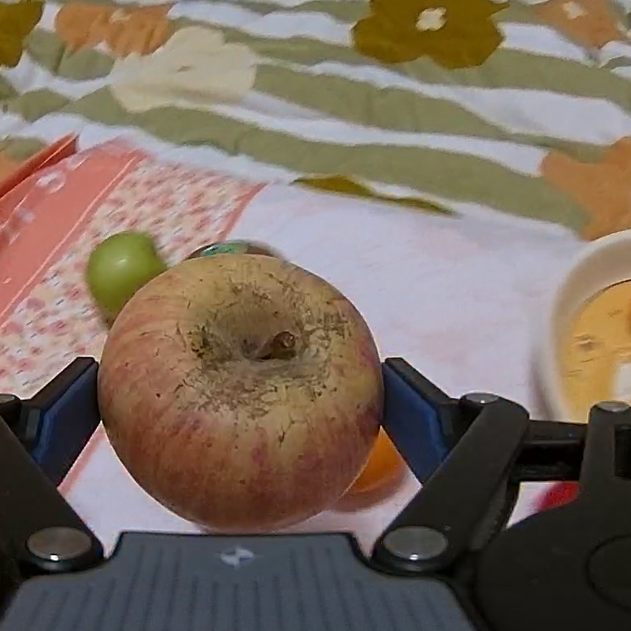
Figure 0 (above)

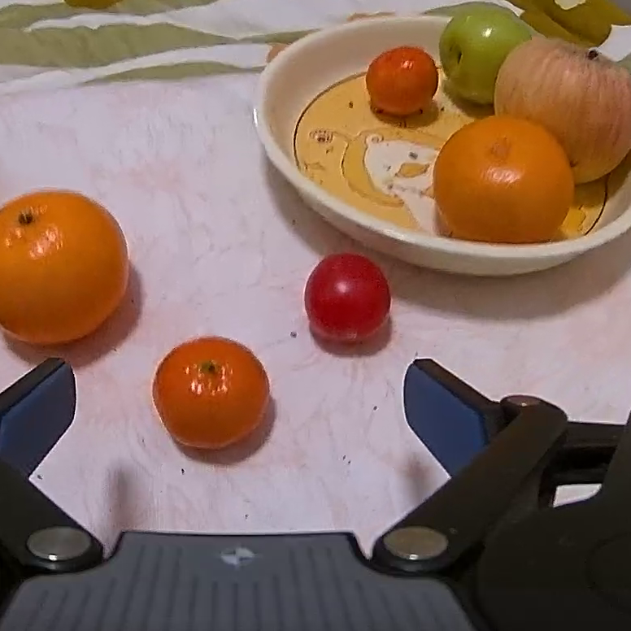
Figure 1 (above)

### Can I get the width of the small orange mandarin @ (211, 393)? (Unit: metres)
That'd be about 0.037 metres.

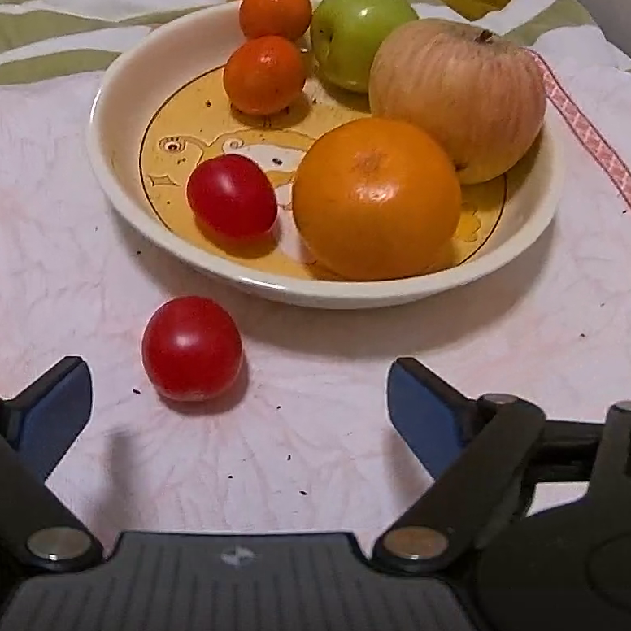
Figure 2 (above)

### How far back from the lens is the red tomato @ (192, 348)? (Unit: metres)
0.177 metres.

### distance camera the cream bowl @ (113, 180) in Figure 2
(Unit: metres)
Its depth is about 0.209 metres.

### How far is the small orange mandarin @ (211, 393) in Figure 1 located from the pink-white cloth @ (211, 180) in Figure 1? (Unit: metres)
My estimate is 0.133 metres.

